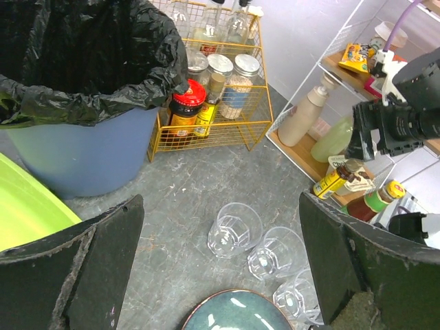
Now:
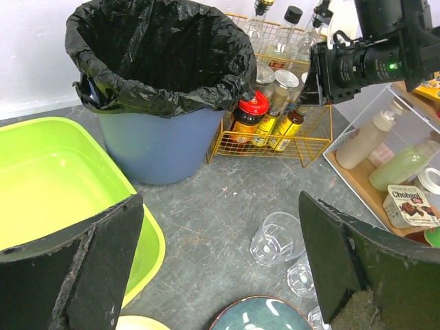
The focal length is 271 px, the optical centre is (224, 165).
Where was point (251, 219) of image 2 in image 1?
[205, 213]
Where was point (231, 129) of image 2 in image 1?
[169, 123]
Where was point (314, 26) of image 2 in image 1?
[241, 5]
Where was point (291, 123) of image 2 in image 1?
[231, 108]
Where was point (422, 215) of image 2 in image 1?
[359, 180]
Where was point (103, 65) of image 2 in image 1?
out of view
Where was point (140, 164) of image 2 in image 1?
[71, 178]
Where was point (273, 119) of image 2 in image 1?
[212, 107]
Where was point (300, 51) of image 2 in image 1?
[230, 32]
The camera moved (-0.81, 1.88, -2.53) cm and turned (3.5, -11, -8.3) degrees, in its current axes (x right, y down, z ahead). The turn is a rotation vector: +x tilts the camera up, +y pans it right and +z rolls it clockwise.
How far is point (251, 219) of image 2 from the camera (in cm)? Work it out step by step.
Same point in image 1: (205, 213)
Lens distortion: small
Without the rotation = (205, 213) rotated by (-3.5, 11, 8.3) degrees = (249, 231)
Disparity in y = 231 − 219 = 12 px
Pixels from centre = 231 − 165 = 66 px
Depth = (focal length × move down − pixels from centre × move ahead) / disparity = (271 × 1.88 − 66 × (-2.53)) / 12 = (509.48 − (-166.98)) / 12 = 676.46 / 12 = 56.4 cm
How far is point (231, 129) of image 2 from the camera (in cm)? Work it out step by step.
Same point in image 1: (169, 123)
Lens distortion: small
Without the rotation = (169, 123) rotated by (-3.5, 11, 8.3) degrees = (227, 137)
Disparity in y = 137 − 129 = 8 px, too small to triangulate
Estimated depth ≈ 54.7 cm
